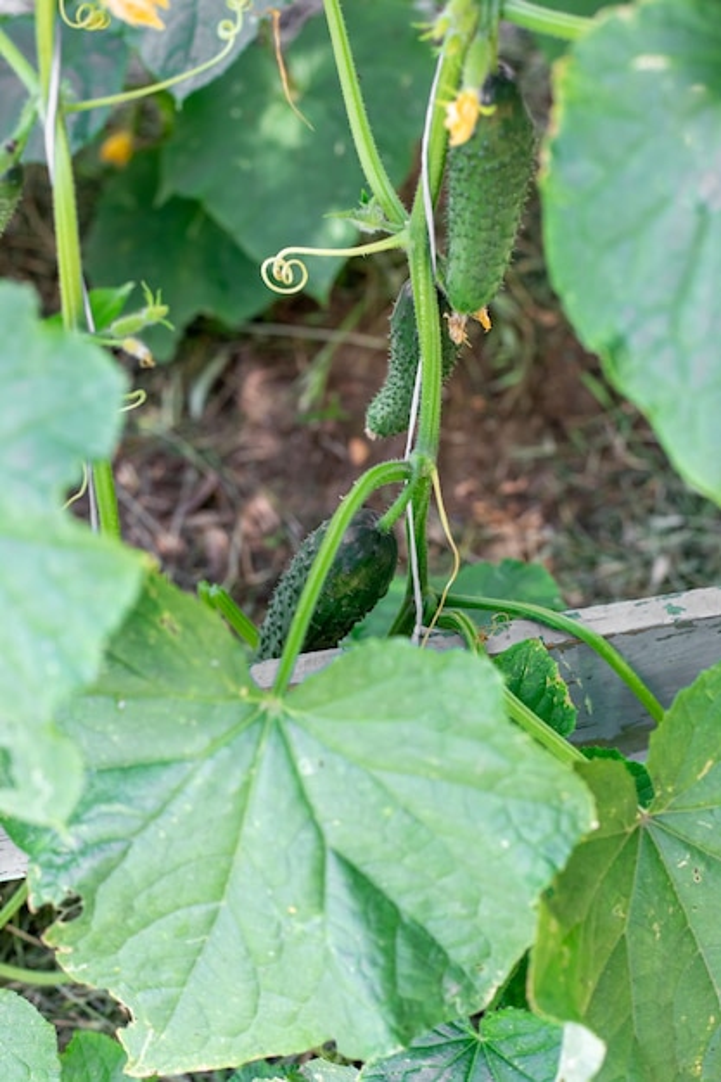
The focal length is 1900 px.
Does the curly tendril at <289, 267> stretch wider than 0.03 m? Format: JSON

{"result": false}

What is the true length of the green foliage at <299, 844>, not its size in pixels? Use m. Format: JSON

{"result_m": 0.185}

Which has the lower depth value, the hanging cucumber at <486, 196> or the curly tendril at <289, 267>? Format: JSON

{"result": "hanging cucumber"}

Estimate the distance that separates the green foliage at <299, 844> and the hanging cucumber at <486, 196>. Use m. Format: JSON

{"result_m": 0.229}

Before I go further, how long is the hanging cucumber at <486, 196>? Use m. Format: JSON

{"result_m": 0.085}

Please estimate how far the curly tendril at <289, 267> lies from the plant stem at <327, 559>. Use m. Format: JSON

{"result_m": 0.205}

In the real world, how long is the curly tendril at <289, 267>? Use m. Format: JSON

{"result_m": 0.062}

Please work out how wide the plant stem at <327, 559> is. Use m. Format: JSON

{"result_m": 0.005}

